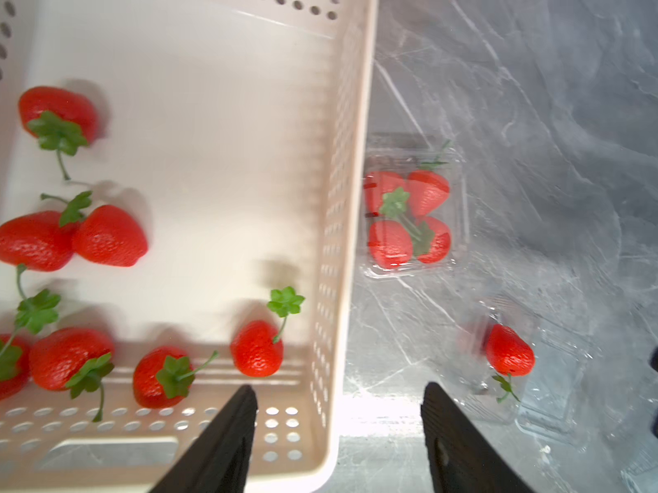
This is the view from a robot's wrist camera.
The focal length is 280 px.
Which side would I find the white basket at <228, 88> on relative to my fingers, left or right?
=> left
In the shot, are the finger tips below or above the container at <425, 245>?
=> below
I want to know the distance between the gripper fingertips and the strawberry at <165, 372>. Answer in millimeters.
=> 161 mm
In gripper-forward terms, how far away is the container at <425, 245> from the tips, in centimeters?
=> 14.8 cm
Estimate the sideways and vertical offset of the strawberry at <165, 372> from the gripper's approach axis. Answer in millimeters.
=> left 124 mm, down 75 mm
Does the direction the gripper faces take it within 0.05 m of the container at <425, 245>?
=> no
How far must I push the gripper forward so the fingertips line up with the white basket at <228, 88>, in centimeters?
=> 20.9 cm
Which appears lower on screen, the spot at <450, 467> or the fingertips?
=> the spot at <450, 467>
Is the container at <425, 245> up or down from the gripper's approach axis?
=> down
